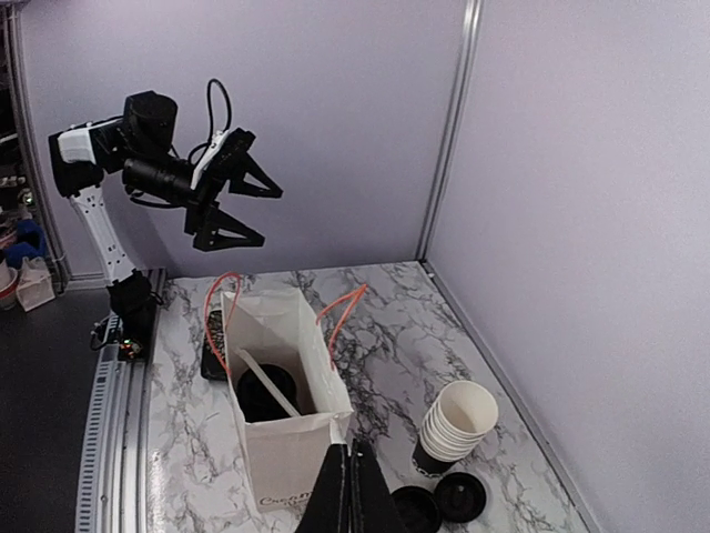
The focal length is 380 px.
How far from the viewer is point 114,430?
556 millimetres

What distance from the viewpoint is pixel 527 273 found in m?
0.706

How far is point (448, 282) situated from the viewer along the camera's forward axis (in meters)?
1.006

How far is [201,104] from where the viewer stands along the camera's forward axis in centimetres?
74.7

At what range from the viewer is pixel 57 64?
58.5 centimetres

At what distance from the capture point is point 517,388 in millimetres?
733

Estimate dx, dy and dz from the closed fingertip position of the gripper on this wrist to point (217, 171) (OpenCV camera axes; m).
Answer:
(-0.155, -0.163, 0.342)

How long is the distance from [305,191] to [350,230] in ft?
0.566

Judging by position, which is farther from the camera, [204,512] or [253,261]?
[253,261]

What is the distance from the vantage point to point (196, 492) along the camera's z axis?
0.498 meters

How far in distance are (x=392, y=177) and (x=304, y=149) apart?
245 mm

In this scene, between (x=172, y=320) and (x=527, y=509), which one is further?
(x=172, y=320)

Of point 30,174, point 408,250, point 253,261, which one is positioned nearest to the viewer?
point 30,174

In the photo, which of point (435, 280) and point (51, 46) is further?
point (435, 280)

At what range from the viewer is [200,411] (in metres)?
0.624

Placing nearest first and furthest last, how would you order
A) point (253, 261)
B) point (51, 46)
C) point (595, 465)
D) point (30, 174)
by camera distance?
point (595, 465)
point (51, 46)
point (30, 174)
point (253, 261)

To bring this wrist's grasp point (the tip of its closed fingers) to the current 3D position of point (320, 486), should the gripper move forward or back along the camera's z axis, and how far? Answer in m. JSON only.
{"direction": "back", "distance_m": 0.024}

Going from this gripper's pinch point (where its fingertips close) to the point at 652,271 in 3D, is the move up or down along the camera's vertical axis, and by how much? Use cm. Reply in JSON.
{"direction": "up", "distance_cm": 4.1}

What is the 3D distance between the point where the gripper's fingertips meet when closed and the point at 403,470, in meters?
0.574

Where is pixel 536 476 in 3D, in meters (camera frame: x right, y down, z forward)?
(0.349, 0.388, 0.565)

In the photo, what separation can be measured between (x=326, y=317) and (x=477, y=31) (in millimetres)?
770

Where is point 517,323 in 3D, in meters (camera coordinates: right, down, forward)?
(0.358, 0.124, 0.737)

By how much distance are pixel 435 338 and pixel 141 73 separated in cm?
87.8

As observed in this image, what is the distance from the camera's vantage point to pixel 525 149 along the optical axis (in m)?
0.678

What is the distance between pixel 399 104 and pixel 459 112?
15.7cm

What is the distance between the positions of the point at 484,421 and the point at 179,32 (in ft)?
2.928

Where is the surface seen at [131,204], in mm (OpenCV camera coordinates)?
(-518, -143, 820)
